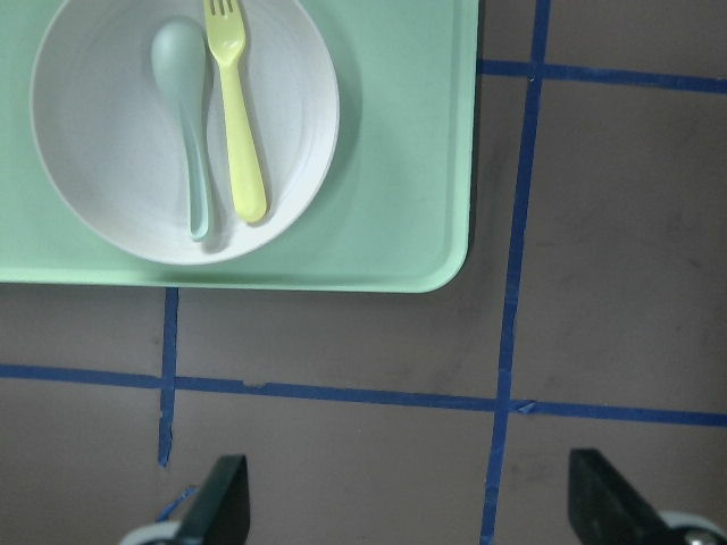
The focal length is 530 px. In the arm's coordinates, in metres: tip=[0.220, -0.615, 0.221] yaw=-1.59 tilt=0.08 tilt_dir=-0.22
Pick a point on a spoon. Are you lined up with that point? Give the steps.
Spoon: pixel (177, 45)
Spot straight below the gripper: (380, 346)
Gap right in the image: about -0.128 m
Gap up in the image: about 0.205 m
Image right, in the arm's axes = (cos(yaw), sin(yaw)) = (cos(-1.59), sin(-1.59)) = (-0.019, -1.000)
Image up, in the arm's axes = (-sin(yaw), cos(yaw)) = (1.000, -0.019)
Move = gap right * image right + gap up * image up = -0.128 * (-0.019, -1.000) + 0.205 * (1.000, -0.019) = (0.207, 0.124) m
New position = tip + move = (0.220, -0.615) + (0.207, 0.124) = (0.427, -0.491) m
Length of the move = sqrt(0.207^2 + 0.124^2) = 0.241 m
Lined up (within 0.02 m)? 0.241 >= 0.02, so no
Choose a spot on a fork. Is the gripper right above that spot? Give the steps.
Fork: pixel (225, 36)
Spot straight below the gripper: (380, 346)
Gap right in the image: about -0.099 m
Gap up in the image: about 0.212 m
Image right, in the arm's axes = (cos(yaw), sin(yaw)) = (cos(-1.59), sin(-1.59)) = (-0.019, -1.000)
Image up, in the arm's axes = (-sin(yaw), cos(yaw)) = (1.000, -0.019)
Move = gap right * image right + gap up * image up = -0.099 * (-0.019, -1.000) + 0.212 * (1.000, -0.019) = (0.214, 0.095) m
New position = tip + move = (0.220, -0.615) + (0.214, 0.095) = (0.434, -0.520) m
Length of the move = sqrt(0.214^2 + 0.095^2) = 0.234 m
Lined up (within 0.02 m)? 0.234 >= 0.02, so no
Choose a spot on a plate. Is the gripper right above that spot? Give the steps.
Plate: pixel (107, 136)
Spot straight below the gripper: (380, 346)
Gap right in the image: about -0.183 m
Gap up in the image: about 0.151 m
Image right, in the arm's axes = (cos(yaw), sin(yaw)) = (cos(-1.59), sin(-1.59)) = (-0.019, -1.000)
Image up, in the arm's axes = (-sin(yaw), cos(yaw)) = (1.000, -0.019)
Move = gap right * image right + gap up * image up = -0.183 * (-0.019, -1.000) + 0.151 * (1.000, -0.019) = (0.154, 0.180) m
New position = tip + move = (0.220, -0.615) + (0.154, 0.180) = (0.374, -0.435) m
Length of the move = sqrt(0.154^2 + 0.180^2) = 0.237 m
Lined up (within 0.02 m)? 0.237 >= 0.02, so no
